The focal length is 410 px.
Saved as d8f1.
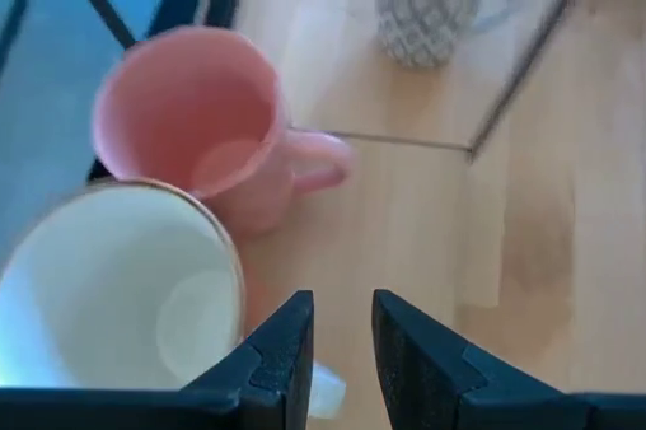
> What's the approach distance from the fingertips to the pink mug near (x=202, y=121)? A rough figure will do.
~137 millimeters.
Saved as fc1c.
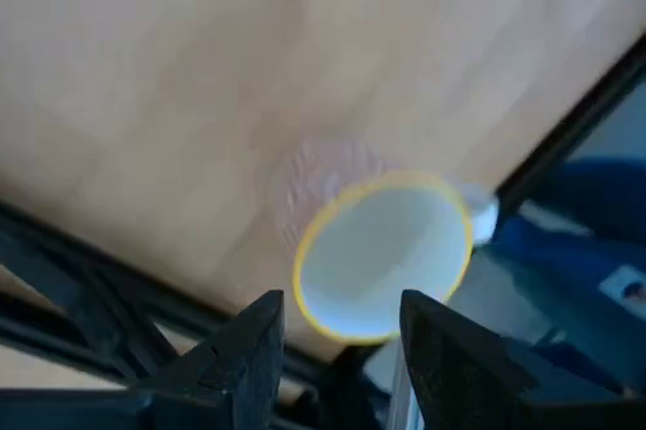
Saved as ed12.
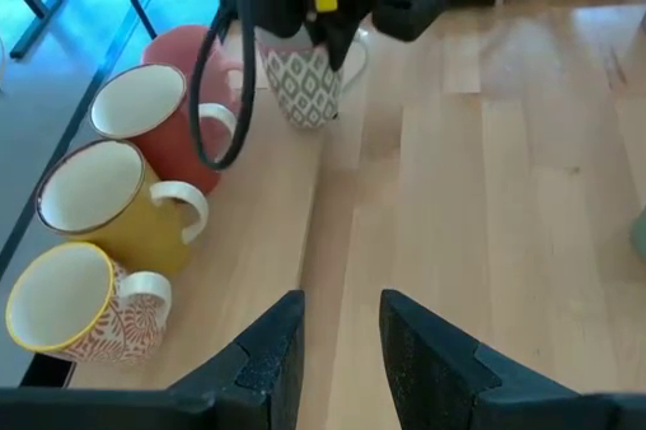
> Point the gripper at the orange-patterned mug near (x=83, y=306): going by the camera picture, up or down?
Down.
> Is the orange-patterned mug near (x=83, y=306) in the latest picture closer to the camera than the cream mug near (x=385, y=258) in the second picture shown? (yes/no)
No.
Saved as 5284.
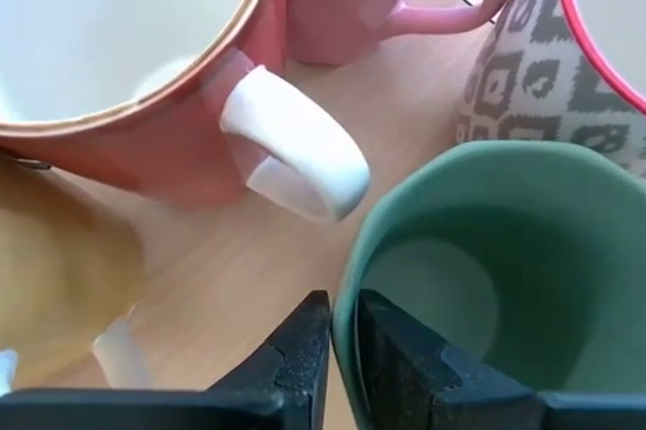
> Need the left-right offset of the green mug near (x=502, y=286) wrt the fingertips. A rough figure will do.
Right: 65 millimeters.
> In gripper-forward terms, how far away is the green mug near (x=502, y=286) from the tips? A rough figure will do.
~42 millimeters.
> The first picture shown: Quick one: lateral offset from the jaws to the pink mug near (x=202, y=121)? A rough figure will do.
Left: 66 millimeters.
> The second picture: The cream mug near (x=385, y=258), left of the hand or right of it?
Right.
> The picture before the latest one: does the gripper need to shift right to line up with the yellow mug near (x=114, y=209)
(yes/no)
No.
